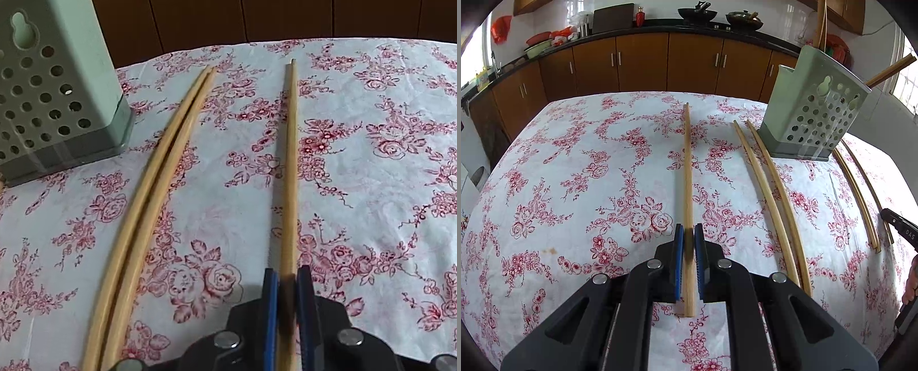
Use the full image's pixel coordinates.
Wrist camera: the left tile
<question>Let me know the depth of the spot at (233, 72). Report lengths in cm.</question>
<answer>Approximately 25.9 cm</answer>
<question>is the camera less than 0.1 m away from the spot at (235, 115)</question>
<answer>No</answer>
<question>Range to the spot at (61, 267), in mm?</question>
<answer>Approximately 153 mm</answer>
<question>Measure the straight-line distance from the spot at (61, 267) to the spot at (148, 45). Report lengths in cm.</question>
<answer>Approximately 131.5 cm</answer>
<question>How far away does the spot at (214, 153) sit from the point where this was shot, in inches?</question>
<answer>Approximately 7.5 in</answer>
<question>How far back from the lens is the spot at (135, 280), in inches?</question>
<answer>Approximately 5.4 in</answer>
